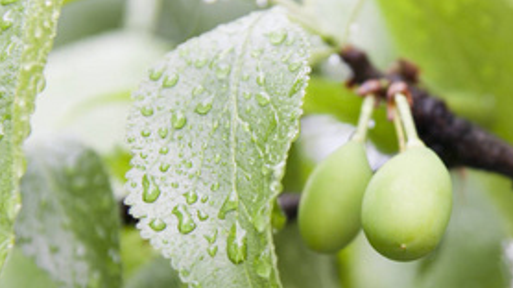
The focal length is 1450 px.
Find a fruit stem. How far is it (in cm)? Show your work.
Location: (406, 122)
Edges: (397, 93), (410, 146)
Apparent size = √((410 − 397)² + (146 − 93)²) = 55 px
Actual size ≈ 1.0 cm
Depth = focal length × actual size ÷ apparent size = 1450 × 1.0 ÷ 55 = 26.4 cm
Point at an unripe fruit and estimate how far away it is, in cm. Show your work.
Location: (408, 205)
Edges: (392, 259), (425, 146)
Apparent size = √((425 − 392)² + (259 − 146)²) = 118 px
Actual size ≈ 2.0 cm
Depth = focal length × actual size ÷ apparent size = 1450 × 2.0 ÷ 118 = 24.6 cm
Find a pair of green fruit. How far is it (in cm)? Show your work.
Location: (379, 200)
Edges: (299, 207), (451, 192)
Apparent size = √((451 − 299)² + (207 − 192)²) = 153 px
Actual size ≈ 2.6 cm
Depth = focal length × actual size ÷ apparent size = 1450 × 2.6 ÷ 153 = 24.6 cm
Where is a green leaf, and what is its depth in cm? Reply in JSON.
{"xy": [220, 165], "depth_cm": 23.3}
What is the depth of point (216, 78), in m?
0.244
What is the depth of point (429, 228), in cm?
24.6
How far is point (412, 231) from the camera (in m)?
0.244
